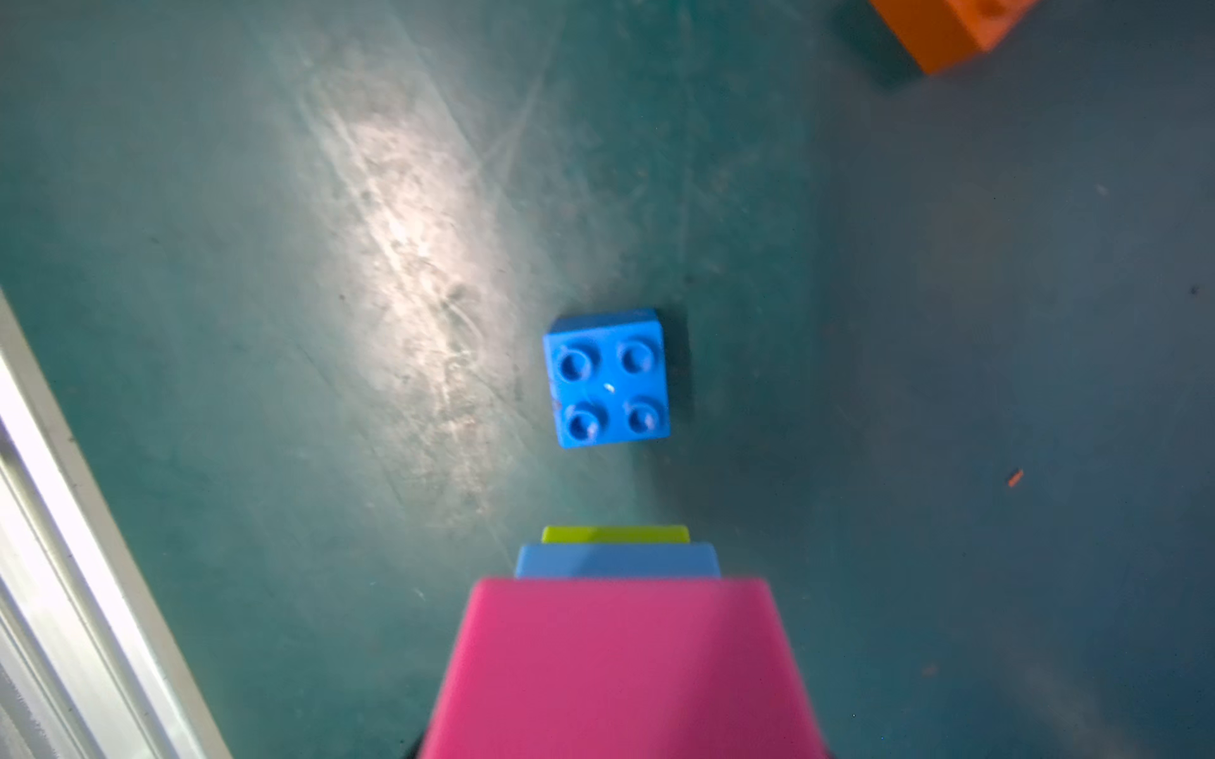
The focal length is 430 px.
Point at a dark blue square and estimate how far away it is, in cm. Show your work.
Position in the image: (605, 357)
Opposite edges: (550, 385), (665, 371)
Span in pixels = sqrt((665 - 550)^2 + (385 - 371)^2) = 116 px
Real span ≈ 3.1 cm
Depth = focal length * real span / span in pixels = 430 * 3.1 / 116 = 11.5 cm
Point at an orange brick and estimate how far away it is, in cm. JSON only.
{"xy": [943, 30], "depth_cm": 10.3}
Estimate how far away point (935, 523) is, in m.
0.152
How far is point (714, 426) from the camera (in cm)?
14.2
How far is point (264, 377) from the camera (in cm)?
13.7
